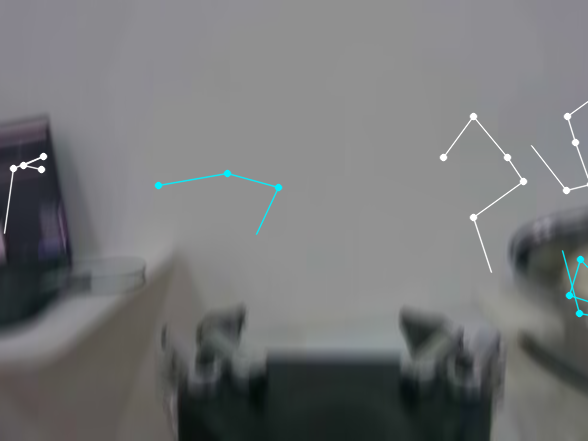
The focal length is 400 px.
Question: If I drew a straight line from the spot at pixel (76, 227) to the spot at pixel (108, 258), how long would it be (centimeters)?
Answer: 9.5 cm

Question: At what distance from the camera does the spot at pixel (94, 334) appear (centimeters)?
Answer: 79.5 cm

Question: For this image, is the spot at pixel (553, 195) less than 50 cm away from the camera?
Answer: no

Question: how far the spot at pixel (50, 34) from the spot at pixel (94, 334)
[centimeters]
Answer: 55.8 cm

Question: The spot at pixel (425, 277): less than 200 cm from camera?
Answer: yes

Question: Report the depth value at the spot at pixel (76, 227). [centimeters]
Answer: 74.8 cm

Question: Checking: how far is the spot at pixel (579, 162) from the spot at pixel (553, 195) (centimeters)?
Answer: 6.7 cm

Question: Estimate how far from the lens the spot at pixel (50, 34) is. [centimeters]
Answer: 68.5 cm

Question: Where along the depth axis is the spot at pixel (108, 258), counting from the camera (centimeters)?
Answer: 72.1 cm

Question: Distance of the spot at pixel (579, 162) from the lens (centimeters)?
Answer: 64.3 cm

